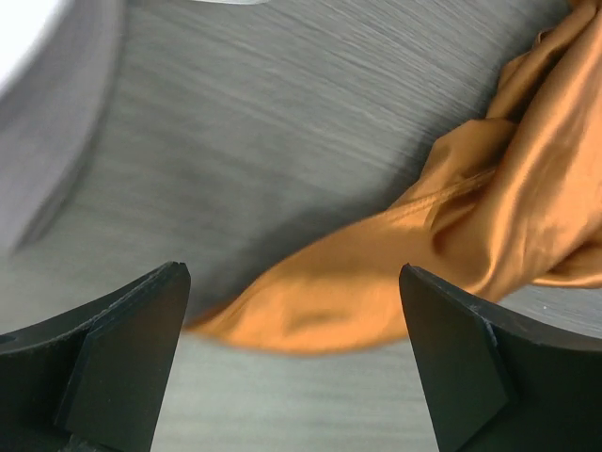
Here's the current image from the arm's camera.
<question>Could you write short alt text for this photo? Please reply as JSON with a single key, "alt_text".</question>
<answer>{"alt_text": "Crumpled orange fabric on a grey wood-grain surface, seen past the dark fingers of a gripper"}</answer>
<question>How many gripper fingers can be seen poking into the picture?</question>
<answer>Two fingers</answer>
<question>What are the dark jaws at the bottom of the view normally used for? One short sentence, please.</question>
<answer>They are used to grasp and hold objects.</answer>
<question>Estimate depth: the napkin at (489, 217).</question>
<answer>208 mm</answer>
<question>Tell me the distance from the viewpoint to point (548, 229).</question>
<answer>235 mm</answer>
<question>At what distance from the camera does point (354, 410) appear?</question>
<answer>243 mm</answer>
